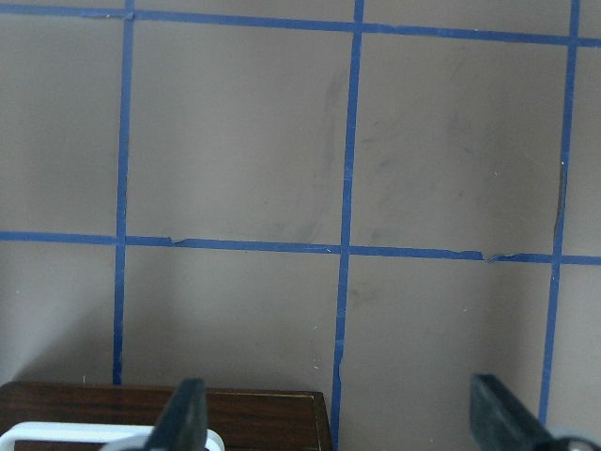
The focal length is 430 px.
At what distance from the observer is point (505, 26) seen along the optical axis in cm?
47.4

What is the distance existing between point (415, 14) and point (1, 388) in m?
0.598

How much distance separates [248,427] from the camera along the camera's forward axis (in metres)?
0.402

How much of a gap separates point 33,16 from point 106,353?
1.221ft

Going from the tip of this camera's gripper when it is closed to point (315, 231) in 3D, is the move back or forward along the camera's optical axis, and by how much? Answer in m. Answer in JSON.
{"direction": "forward", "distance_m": 0.321}

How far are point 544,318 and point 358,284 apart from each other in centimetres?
21.8

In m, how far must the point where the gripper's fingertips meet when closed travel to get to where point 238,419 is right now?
0.298

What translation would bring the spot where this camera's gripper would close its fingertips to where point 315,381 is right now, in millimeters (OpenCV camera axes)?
(1, 120, 330)

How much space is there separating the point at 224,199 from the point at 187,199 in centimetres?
4.1

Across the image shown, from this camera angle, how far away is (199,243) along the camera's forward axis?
0.477 metres

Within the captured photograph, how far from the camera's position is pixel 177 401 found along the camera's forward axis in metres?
0.126

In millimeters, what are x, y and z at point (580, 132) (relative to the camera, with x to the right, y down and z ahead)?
(307, -100, 483)

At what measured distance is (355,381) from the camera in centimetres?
49.1

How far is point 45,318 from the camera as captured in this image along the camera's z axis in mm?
477

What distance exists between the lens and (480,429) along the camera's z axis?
137 millimetres

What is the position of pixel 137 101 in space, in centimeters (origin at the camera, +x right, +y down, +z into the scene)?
(-18.1, -13.0, 46.7)

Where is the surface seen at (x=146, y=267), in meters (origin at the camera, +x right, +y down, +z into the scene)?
(-0.176, 0.049, 0.477)

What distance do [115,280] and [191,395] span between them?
38.8 centimetres

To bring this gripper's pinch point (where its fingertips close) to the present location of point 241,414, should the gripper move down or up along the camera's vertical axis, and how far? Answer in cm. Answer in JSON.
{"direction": "down", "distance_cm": 12.8}

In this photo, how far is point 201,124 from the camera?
0.470 metres

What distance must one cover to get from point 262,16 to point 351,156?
7.00 inches

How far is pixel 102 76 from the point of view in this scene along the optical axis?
1.523 ft
